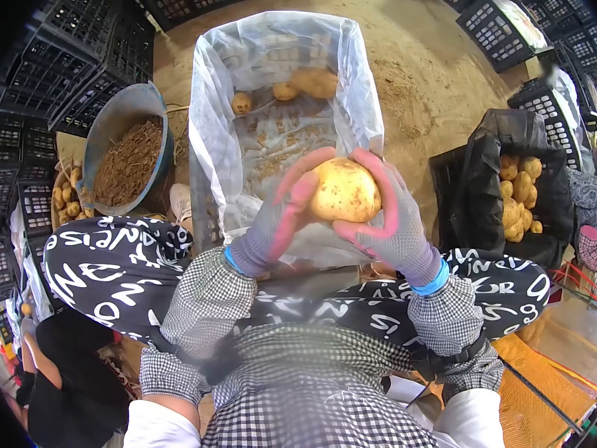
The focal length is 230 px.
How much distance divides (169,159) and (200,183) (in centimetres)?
37.0

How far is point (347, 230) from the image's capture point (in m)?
0.242

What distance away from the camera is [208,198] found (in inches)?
16.22

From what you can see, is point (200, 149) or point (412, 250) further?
point (200, 149)

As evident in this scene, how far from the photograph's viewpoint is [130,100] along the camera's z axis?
52.6 centimetres

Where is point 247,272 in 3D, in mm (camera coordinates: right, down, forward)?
(-62, 58, 271)

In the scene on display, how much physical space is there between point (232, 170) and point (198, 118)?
0.595 feet

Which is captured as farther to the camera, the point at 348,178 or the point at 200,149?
the point at 200,149

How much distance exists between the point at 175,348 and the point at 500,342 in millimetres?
704

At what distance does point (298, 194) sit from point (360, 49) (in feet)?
1.167

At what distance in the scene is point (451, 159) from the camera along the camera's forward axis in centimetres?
54.1

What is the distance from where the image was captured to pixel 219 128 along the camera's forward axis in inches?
16.67

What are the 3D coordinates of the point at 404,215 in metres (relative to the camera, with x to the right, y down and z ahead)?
(0.117, -0.010, 0.235)

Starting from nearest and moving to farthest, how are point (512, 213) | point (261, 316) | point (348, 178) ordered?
point (348, 178)
point (261, 316)
point (512, 213)

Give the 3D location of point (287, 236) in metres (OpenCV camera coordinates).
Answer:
(-0.012, 0.014, 0.252)

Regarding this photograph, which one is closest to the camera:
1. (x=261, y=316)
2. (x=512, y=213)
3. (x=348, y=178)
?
(x=348, y=178)

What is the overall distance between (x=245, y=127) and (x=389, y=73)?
1.728ft

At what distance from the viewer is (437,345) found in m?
0.252

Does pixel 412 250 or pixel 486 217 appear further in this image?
pixel 486 217

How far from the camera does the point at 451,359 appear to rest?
0.239 meters

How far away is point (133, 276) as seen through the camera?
0.240m

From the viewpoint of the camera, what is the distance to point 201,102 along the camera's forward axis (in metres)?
0.360

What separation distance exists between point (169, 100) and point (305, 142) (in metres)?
0.542
